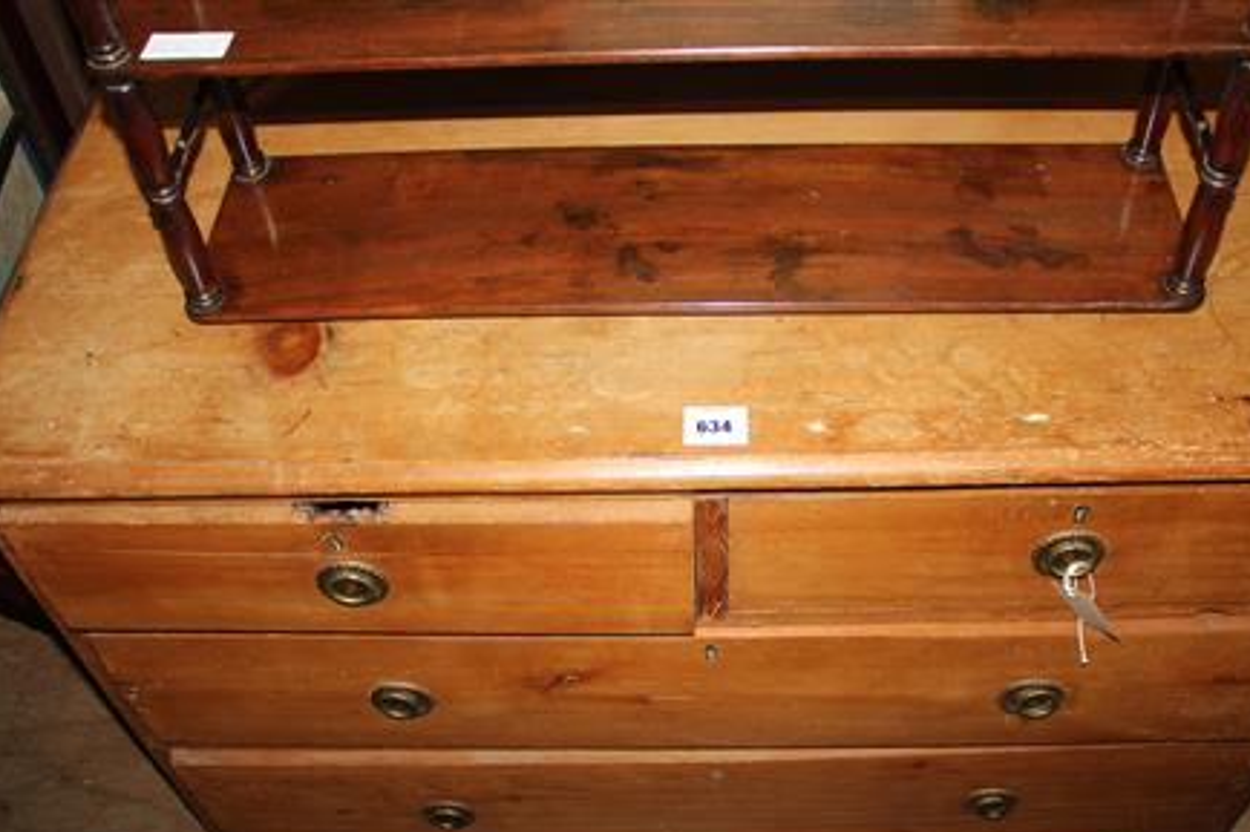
real length of the shelf unit lower shelf at pixel (698,231) in centimetres?

66 centimetres

What's the distance to the top drawer at pixel (1009,531) from the camera position in centimetres?

136 centimetres

